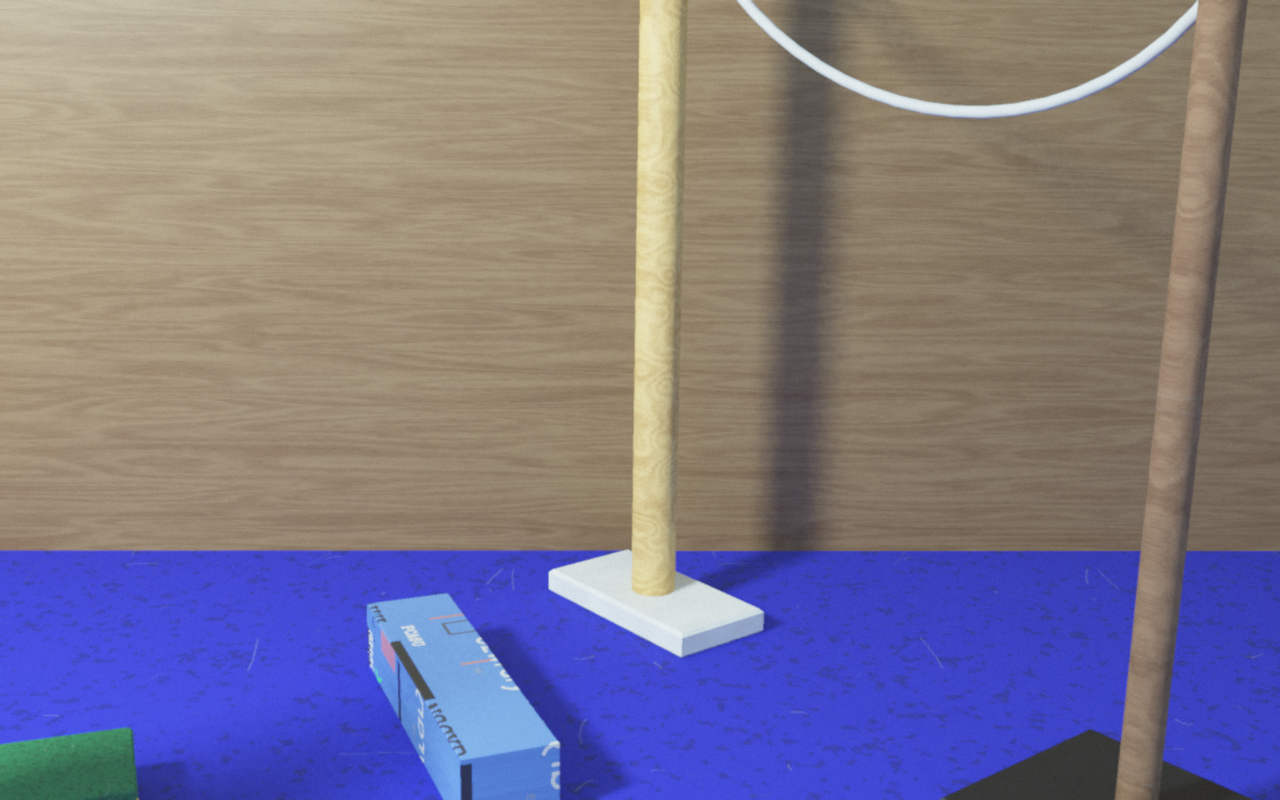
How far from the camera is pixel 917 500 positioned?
1.021 m

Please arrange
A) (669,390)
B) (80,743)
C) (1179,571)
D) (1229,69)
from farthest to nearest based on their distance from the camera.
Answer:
(669,390)
(80,743)
(1179,571)
(1229,69)

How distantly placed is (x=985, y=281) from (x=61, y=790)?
62.2cm

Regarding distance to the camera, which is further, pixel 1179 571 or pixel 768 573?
pixel 768 573

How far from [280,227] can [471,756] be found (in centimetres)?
41.9

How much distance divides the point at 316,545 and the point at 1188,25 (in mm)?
643

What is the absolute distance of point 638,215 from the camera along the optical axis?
856 millimetres

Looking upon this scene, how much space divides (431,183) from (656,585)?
285 mm

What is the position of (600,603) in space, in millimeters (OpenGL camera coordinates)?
(-23, -120, -908)

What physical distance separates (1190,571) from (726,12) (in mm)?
467

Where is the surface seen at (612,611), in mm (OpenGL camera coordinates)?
(-16, -124, -899)

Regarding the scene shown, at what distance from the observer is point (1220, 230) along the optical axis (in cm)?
59.8

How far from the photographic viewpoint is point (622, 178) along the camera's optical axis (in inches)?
37.74

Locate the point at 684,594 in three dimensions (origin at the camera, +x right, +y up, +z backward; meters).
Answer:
(0.026, -0.115, -0.908)

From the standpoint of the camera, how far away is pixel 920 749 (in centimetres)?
75.7

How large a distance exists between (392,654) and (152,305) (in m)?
0.321

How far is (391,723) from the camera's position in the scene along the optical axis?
775mm

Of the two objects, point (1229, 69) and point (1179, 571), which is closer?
point (1229, 69)

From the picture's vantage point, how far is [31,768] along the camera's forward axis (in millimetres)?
667

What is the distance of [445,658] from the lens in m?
0.766

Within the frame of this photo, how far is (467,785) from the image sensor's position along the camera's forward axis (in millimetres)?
670

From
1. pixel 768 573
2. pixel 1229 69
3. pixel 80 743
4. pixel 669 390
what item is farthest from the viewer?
pixel 768 573

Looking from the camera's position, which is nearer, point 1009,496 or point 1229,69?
point 1229,69
